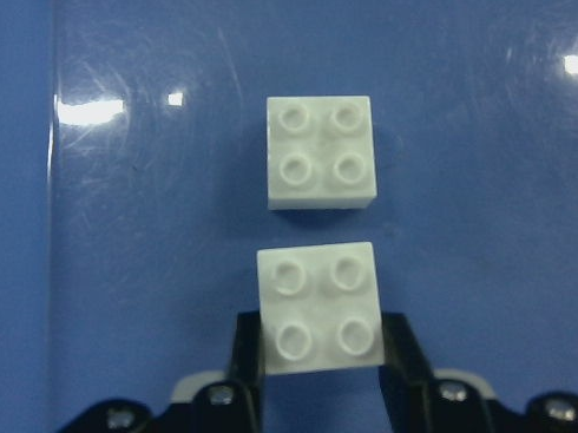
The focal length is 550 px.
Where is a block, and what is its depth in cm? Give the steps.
Position in the image: (321, 158)
Endpoints: (320, 97), (322, 208)
Size in pixels = √((322 − 320)² + (208 − 97)²) = 111 px
Actual size ≈ 3.4 cm
Depth = focal length × actual size / size in pixels = 550 × 3.4 / 111 = 16.8 cm
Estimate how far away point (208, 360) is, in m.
0.166
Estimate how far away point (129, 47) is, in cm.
19.4
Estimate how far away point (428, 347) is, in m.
0.169
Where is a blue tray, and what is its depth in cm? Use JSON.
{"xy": [127, 11], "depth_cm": 19.8}
